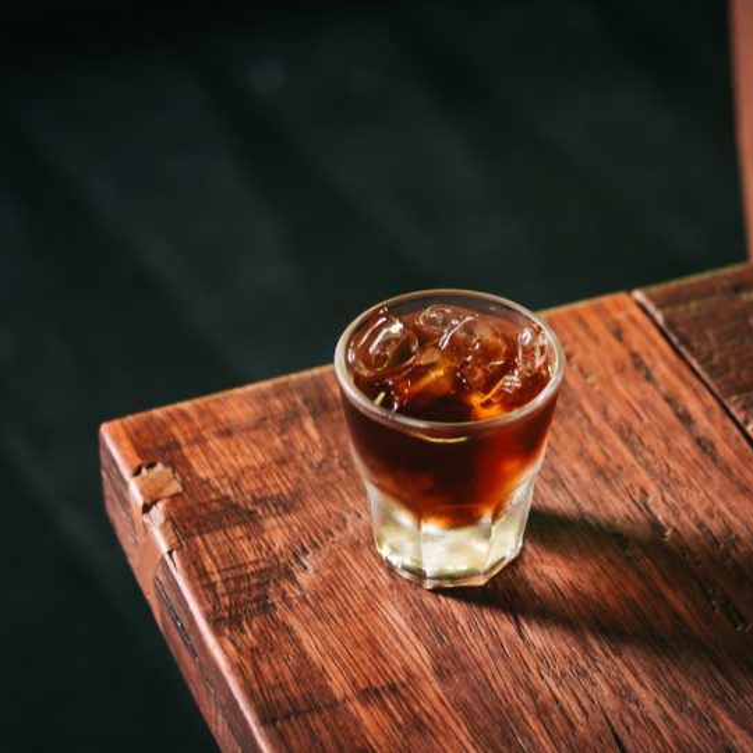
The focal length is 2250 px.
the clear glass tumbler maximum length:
10.1 centimeters
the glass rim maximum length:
7.8 centimeters
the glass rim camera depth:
74.2 centimeters
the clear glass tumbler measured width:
7.0 centimeters
